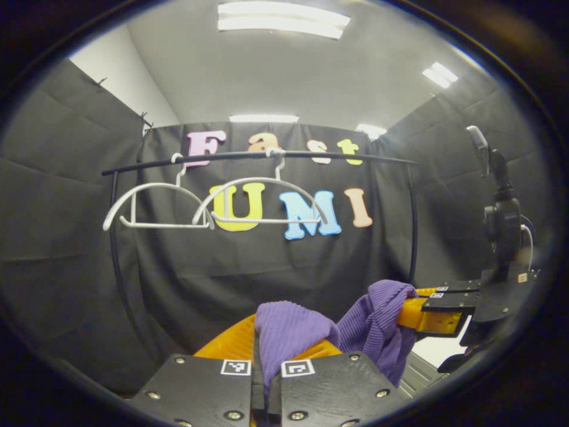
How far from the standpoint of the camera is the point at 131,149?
43.85 inches

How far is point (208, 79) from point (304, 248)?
2738 millimetres

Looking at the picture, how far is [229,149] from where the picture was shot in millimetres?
1413

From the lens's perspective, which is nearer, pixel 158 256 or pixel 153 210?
pixel 158 256

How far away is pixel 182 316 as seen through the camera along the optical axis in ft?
2.78

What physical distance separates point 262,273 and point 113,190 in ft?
2.86

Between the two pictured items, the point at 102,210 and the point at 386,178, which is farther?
the point at 386,178

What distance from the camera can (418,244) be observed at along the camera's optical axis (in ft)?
3.23

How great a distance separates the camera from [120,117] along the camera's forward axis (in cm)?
88.7

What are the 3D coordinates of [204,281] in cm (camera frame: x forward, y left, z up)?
(94.4, 44.4, -44.1)

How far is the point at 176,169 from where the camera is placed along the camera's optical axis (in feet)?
4.02

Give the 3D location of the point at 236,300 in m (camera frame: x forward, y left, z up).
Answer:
(0.944, 0.258, -0.564)

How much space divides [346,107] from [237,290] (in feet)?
10.55

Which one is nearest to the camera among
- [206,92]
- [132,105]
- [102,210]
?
[102,210]

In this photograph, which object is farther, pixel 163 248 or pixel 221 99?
pixel 221 99

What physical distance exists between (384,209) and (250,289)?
1.00 m

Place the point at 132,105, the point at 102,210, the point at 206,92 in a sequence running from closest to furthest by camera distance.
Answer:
1. the point at 102,210
2. the point at 132,105
3. the point at 206,92

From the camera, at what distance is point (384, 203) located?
113.2 centimetres

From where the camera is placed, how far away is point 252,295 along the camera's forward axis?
969 mm

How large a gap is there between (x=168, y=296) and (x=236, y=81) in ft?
9.58

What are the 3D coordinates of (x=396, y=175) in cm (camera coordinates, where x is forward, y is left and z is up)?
(124.5, -86.1, 32.3)

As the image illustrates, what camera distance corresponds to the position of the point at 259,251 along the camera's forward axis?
102.6 centimetres

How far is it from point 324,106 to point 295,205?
2.35m
